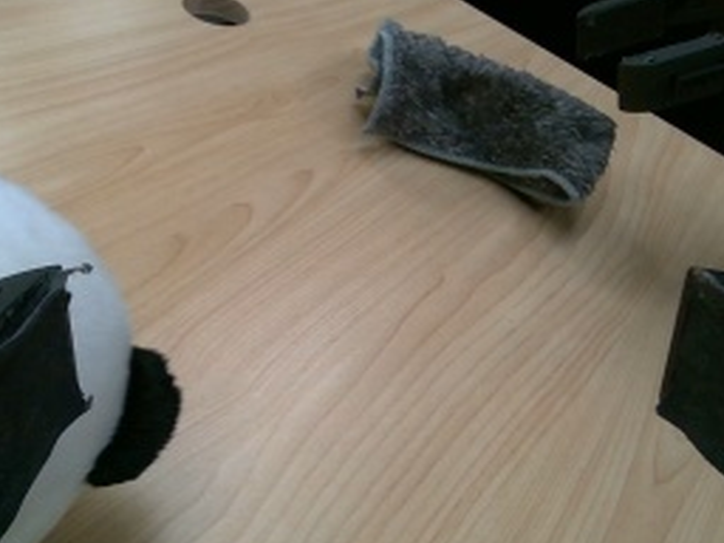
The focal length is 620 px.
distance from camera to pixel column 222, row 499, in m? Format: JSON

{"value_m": 0.204}

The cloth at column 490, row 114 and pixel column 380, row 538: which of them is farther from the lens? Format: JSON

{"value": "cloth at column 490, row 114"}

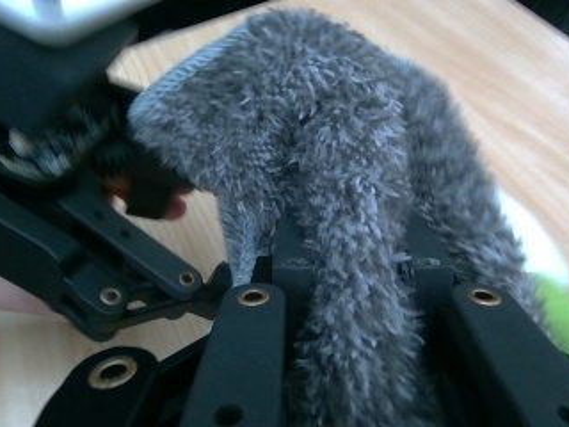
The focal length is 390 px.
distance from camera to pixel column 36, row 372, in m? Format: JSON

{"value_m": 0.232}

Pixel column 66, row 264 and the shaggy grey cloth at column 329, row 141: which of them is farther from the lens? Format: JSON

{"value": "pixel column 66, row 264"}

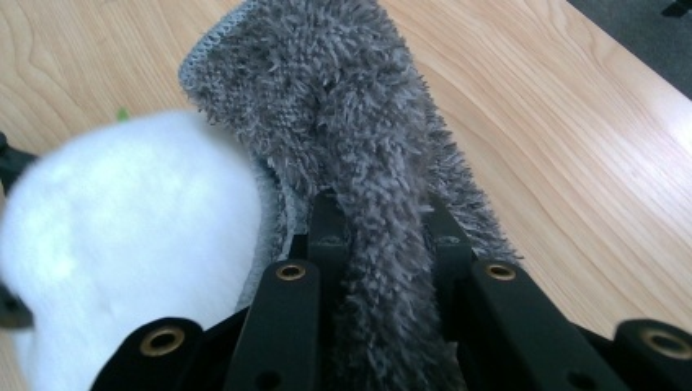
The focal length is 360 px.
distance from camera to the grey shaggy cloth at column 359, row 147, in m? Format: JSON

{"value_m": 0.089}

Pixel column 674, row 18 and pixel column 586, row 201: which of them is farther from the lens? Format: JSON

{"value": "pixel column 674, row 18"}

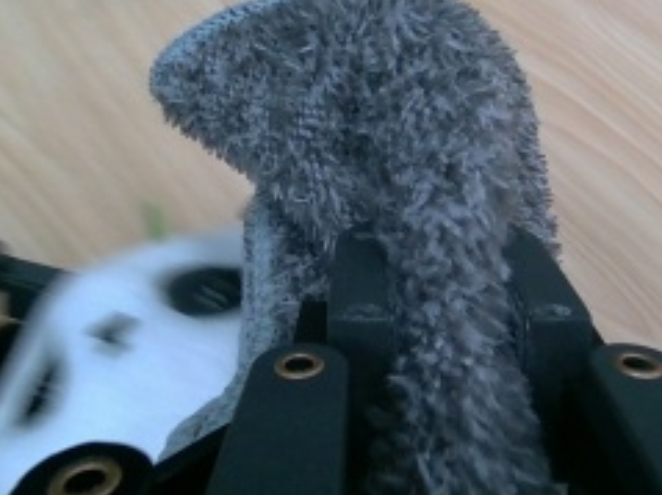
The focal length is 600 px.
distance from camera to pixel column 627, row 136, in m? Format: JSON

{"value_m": 0.277}

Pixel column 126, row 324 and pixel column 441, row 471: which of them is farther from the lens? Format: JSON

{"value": "pixel column 126, row 324"}

